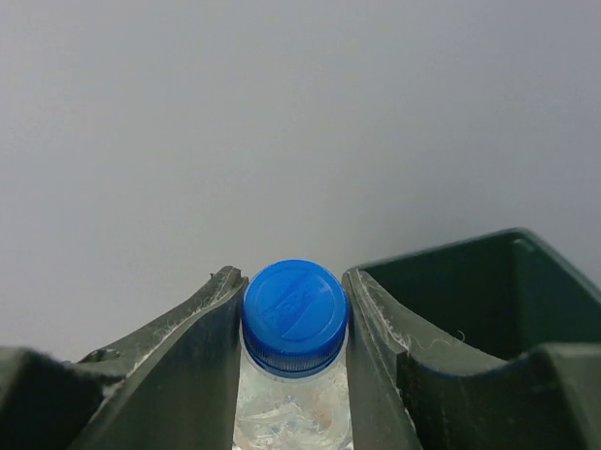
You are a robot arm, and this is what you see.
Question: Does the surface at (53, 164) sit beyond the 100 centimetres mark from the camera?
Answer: nope

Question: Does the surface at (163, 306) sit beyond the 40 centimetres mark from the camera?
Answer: yep

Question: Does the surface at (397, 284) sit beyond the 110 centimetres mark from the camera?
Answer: nope

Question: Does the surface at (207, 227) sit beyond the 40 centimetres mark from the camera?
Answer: yep

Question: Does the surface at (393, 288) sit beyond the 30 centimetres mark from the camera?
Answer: yep

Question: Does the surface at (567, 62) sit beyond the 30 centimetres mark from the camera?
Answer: yep

